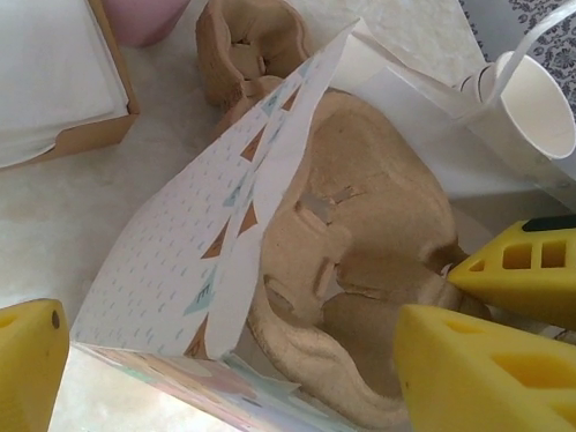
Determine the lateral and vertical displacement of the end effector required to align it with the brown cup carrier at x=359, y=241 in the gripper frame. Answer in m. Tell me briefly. It's 0.056 metres to the right and 0.048 metres down.
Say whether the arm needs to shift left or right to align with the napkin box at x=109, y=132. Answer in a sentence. To bring the tool in line with the napkin box at x=109, y=132, nudge it left.
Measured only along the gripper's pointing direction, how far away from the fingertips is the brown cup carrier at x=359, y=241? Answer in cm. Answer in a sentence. The along-axis distance from the fingertips to the brown cup carrier at x=359, y=241 works out to 9.3 centimetres.
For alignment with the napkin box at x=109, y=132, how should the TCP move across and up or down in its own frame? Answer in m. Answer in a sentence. It's 0.094 metres to the left and 0.063 metres down in the gripper's frame.
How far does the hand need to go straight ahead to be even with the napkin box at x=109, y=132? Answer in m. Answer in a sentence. The approach-axis offset between the TCP and the napkin box at x=109, y=132 is 0.253 metres.
